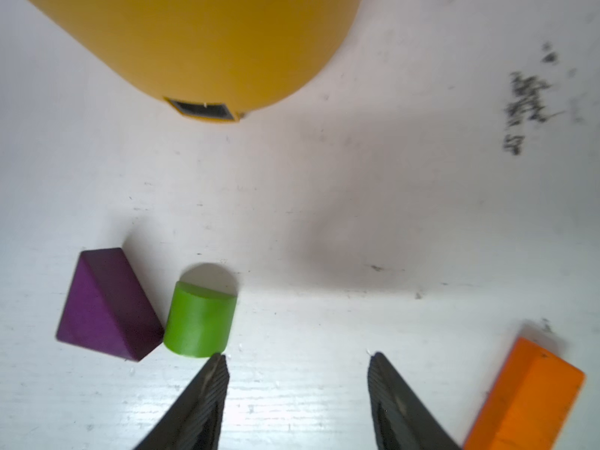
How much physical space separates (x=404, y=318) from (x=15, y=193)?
9.59 inches

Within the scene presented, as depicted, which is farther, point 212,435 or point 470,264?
point 470,264

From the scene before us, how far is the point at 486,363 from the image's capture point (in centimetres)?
15.2

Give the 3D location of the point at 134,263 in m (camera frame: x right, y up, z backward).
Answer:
(-0.098, -0.021, -0.148)

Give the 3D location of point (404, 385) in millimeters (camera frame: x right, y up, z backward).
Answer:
(32, -45, -77)

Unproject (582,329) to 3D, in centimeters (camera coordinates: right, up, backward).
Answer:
(16.9, -5.8, -15.3)

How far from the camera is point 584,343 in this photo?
0.153 metres

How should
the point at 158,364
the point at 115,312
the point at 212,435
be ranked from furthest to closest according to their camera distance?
the point at 158,364
the point at 115,312
the point at 212,435

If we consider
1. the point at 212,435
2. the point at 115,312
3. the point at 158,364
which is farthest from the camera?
the point at 158,364

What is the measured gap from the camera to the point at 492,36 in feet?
0.514

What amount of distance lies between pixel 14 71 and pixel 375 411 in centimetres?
25.8

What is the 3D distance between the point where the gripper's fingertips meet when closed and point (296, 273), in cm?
6.0

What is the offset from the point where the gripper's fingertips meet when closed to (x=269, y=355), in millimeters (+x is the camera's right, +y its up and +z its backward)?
(-17, -21, -52)

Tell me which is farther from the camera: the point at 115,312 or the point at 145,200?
the point at 145,200

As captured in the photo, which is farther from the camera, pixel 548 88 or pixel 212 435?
pixel 548 88

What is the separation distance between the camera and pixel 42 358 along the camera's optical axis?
147 mm

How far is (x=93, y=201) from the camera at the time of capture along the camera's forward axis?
0.490 feet

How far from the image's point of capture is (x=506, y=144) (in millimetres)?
155

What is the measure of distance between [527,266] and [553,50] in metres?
0.126

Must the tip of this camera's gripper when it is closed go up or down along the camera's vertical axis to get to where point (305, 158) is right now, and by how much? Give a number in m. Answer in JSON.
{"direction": "up", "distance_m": 0.088}

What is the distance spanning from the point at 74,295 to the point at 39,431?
3.78 inches

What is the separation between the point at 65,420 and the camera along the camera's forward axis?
146 mm

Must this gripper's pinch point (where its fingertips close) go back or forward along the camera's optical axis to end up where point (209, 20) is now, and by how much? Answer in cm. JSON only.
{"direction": "back", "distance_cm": 1.8}

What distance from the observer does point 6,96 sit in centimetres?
15.1

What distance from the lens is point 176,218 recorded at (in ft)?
0.491

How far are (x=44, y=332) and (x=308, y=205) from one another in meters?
0.171

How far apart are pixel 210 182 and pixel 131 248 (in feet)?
0.194
